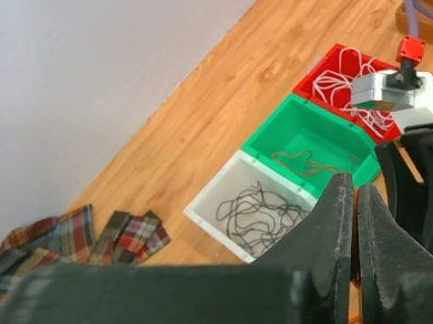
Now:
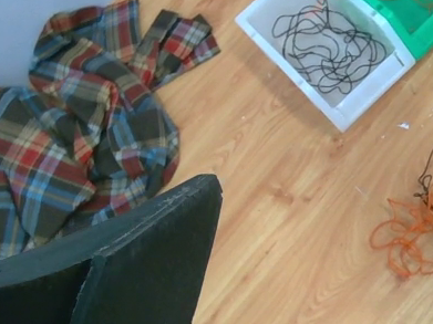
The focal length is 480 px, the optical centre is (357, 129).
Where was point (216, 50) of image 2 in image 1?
[167, 239]
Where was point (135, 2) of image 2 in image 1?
[89, 208]
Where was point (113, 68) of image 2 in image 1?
[69, 270]
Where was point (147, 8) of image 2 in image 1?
[100, 211]
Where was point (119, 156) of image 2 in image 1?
out of view
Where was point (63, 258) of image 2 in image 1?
on the gripper
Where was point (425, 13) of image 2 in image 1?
hidden
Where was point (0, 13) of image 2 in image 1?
out of view
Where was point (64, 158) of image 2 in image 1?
out of view
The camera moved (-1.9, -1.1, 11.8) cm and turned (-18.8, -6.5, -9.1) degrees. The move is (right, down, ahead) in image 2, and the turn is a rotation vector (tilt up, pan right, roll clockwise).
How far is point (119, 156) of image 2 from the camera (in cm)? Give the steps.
In image 1: out of view, so can't triangulate
Depth ≈ 60.1 cm
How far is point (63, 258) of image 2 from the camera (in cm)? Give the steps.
In image 1: it moves with the camera, so can't triangulate
Depth ≈ 8.0 cm
